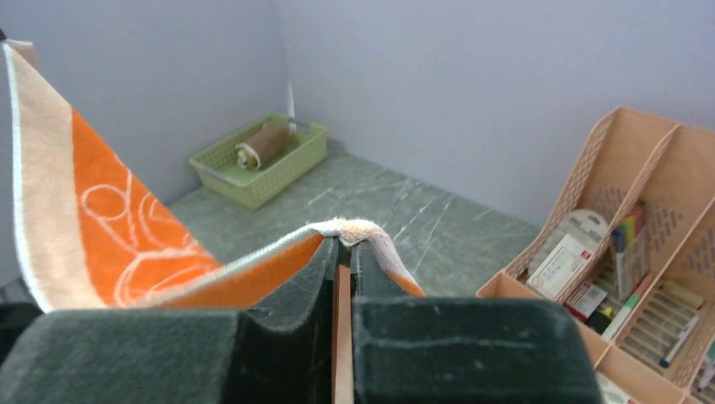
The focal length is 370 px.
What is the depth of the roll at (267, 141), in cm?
97.7
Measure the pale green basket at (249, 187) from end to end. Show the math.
Physical span ~ 32.3 cm
Edges: (211, 189), (325, 127)
Span in the image = sqrt((325 - 211)**2 + (189 - 127)**2) = 130 px
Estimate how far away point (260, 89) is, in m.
0.98
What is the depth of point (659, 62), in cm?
50.9
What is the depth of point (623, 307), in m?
0.58
